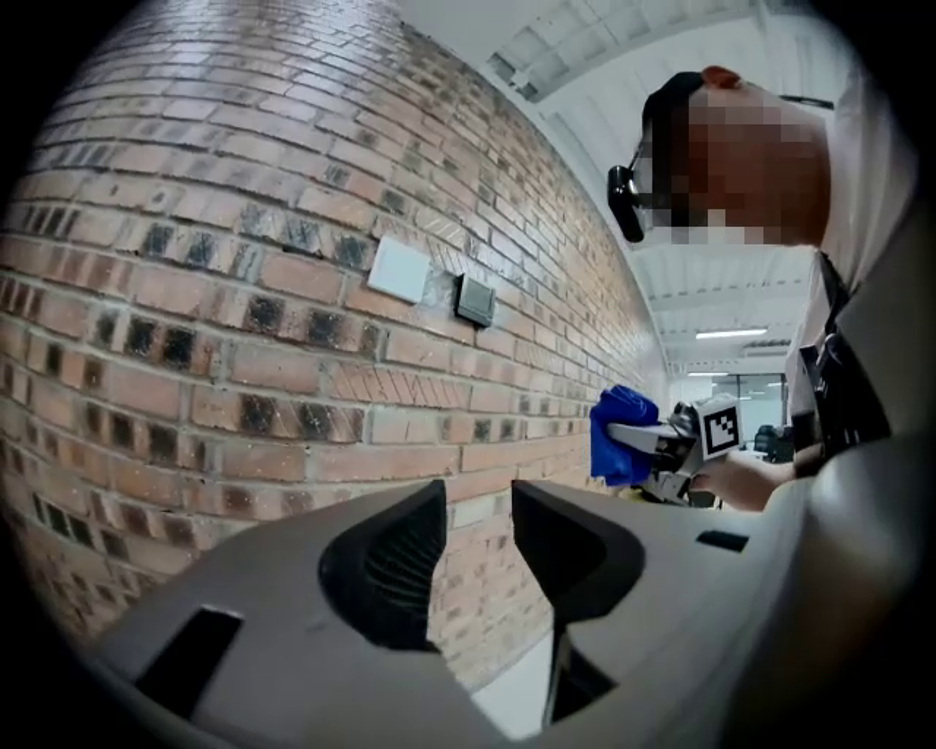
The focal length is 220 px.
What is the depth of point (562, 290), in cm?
67.8
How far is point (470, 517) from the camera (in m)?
0.423
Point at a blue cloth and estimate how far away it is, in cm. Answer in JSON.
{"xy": [623, 407], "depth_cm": 27.5}
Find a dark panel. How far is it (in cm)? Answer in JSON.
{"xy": [476, 297], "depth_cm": 41.8}
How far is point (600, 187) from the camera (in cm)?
123.1
